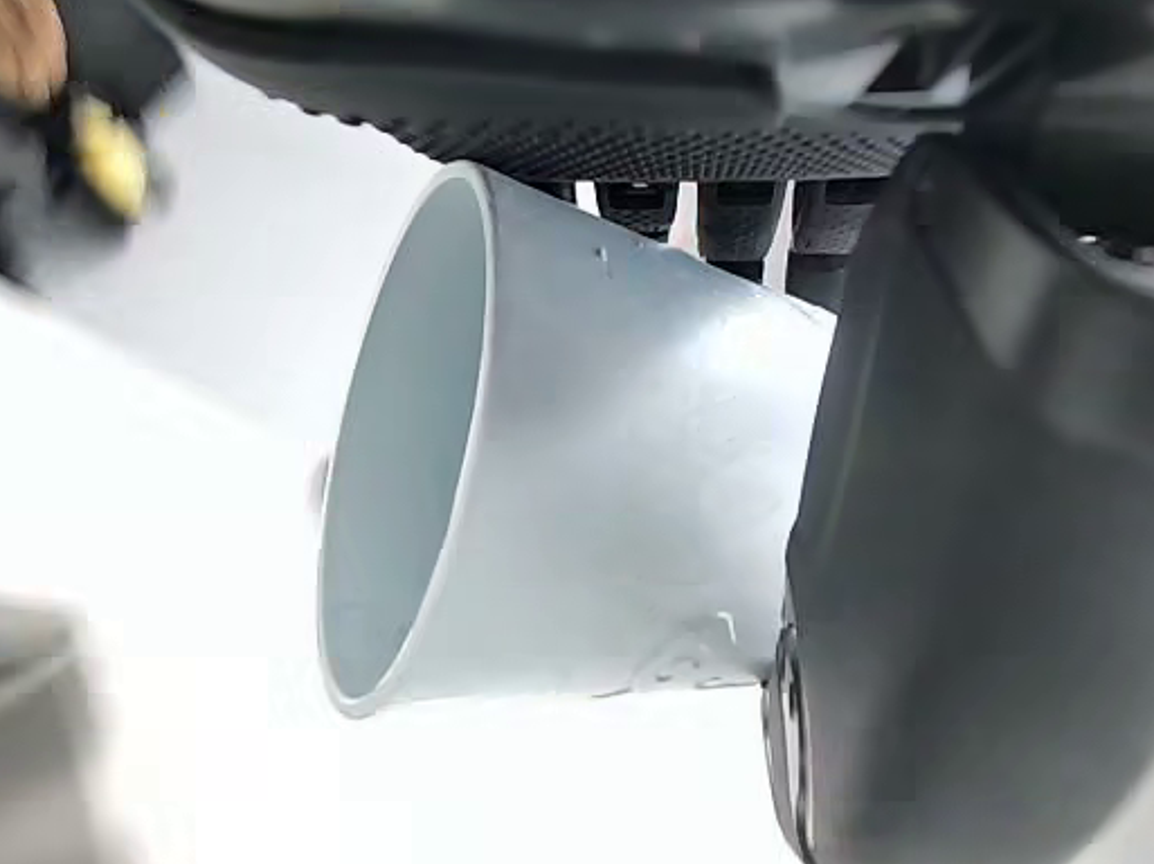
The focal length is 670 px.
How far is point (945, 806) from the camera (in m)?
0.064
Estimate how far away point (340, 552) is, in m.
0.114
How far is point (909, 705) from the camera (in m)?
0.062
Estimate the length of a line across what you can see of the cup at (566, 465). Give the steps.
True size ≈ 6.0 cm
Opposite edges: (523, 691), (613, 225)
Size in pixels = √((613 - 523)² + (691 - 225)²) = 475 px
